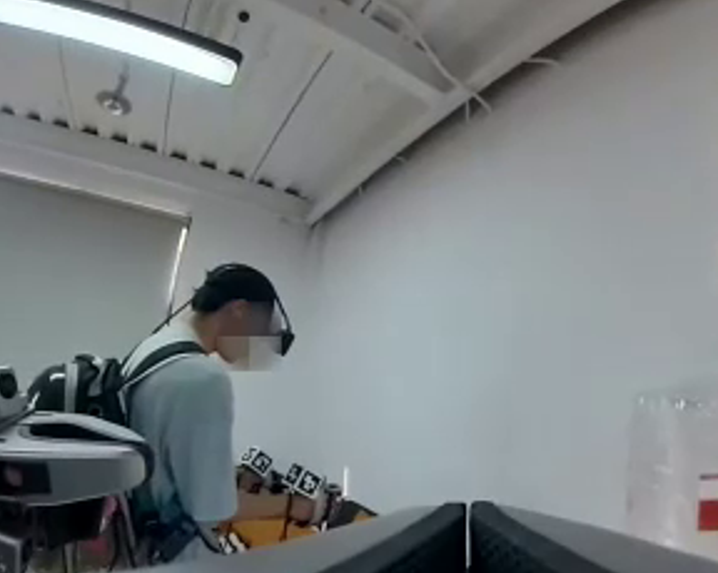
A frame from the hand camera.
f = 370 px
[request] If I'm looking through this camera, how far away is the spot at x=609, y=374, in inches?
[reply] roughly 35.2 in
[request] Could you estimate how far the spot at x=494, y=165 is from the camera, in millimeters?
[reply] roughly 1619 mm
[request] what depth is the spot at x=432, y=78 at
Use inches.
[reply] roughly 69.3 in
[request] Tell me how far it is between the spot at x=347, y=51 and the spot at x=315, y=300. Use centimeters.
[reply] roughly 207.5 cm
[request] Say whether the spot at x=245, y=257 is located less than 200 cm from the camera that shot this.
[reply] no
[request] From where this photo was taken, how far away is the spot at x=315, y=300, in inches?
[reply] roughly 132.0 in
